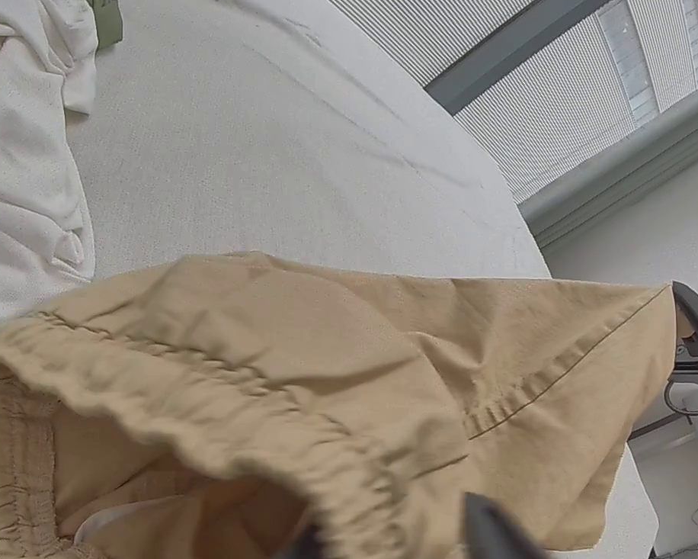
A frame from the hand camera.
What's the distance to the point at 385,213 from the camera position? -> ~476 millimetres
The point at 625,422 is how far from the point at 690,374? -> ~132 millimetres
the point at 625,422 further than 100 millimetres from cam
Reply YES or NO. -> YES
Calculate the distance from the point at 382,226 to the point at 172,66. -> ~275 millimetres
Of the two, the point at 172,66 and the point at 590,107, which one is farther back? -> The point at 590,107
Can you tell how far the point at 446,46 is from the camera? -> ~1269 millimetres
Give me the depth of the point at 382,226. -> ~457 millimetres
